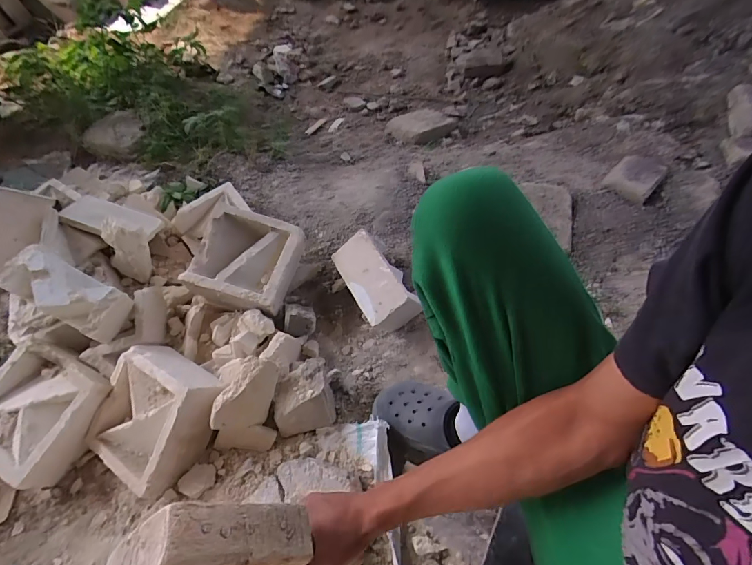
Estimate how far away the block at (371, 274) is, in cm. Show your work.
Opposite edges: (348, 239), (403, 326)
Physical size ≈ 22.8 cm
Size in the image = sqrt((403 - 348)^2 + (326 - 239)^2) = 103 px
Focal length ≈ 380 px
Distance from the camera = focal length * physical size / size in the image = 380 * 22.8 / 103 = 84.1 cm
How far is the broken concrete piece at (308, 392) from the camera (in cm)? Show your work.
Opposite edges: (304, 360), (321, 428)
Physical size ≈ 13.2 cm
Size in the image = sqrt((321 - 304)^2 + (428 - 360)^2) = 70 px
Distance from the camera = focal length * physical size / size in the image = 380 * 13.2 / 70 = 71.7 cm
